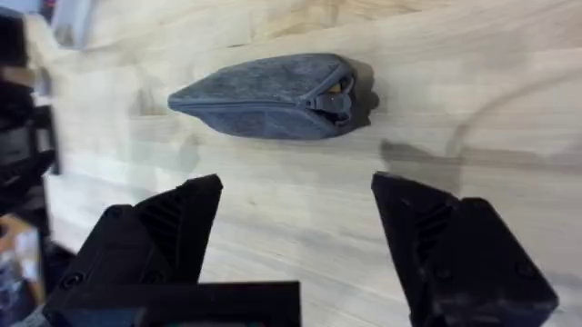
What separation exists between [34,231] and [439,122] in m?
1.532

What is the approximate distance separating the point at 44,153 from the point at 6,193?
0.177 feet

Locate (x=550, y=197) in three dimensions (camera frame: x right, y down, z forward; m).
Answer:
(0.197, 0.030, 0.256)

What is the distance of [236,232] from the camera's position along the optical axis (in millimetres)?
480

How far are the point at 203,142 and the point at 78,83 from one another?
43.9 cm

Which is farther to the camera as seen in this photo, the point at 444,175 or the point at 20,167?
the point at 20,167

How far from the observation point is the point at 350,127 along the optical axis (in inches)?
13.81

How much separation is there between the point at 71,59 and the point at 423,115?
78.0 cm

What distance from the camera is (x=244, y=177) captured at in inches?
18.08

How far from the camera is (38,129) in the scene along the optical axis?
2.760 ft

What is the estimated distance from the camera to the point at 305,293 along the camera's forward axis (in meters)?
0.418

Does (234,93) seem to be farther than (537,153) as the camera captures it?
Yes

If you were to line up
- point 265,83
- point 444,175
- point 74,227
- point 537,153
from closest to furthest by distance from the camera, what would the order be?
point 537,153, point 444,175, point 265,83, point 74,227

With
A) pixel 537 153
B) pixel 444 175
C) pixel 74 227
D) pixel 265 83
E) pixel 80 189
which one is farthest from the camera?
pixel 74 227

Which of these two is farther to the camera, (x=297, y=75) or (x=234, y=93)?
(x=234, y=93)

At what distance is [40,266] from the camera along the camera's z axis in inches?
50.26

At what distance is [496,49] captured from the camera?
0.267 m

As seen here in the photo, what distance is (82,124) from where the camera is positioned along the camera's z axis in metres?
0.751

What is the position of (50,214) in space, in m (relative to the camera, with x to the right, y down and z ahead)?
(-0.707, 0.163, 0.960)

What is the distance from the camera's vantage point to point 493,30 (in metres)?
0.267

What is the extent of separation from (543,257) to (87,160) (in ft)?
2.742

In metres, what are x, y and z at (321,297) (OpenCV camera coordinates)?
(0.032, 0.168, 0.402)

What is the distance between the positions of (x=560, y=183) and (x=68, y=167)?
0.966m
